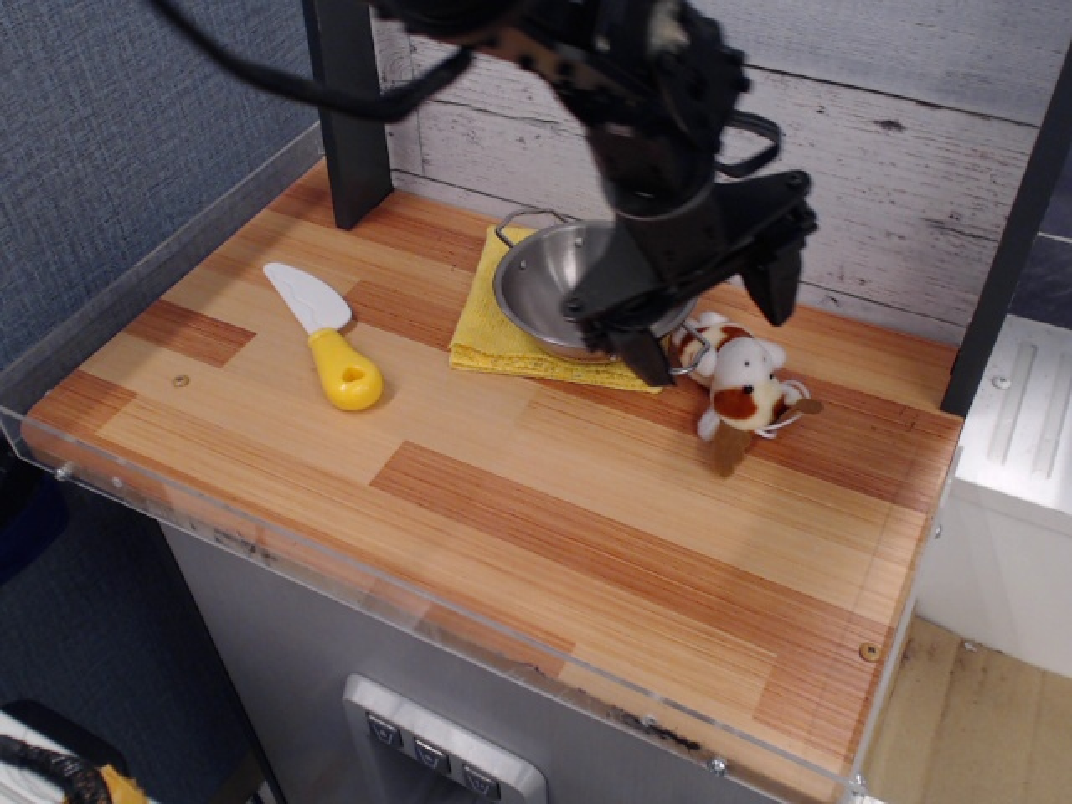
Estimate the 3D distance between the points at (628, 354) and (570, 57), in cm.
16.5
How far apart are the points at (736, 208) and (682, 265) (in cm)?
3.2
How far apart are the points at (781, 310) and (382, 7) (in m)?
0.227
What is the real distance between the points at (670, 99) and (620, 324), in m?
0.115
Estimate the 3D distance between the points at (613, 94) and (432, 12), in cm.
7.6
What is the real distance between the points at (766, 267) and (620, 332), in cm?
6.1
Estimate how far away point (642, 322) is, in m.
0.392
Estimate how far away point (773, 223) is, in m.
0.386
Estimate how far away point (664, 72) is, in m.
0.279
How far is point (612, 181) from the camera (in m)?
0.342
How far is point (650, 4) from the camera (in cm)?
26.2
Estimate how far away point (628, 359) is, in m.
0.400
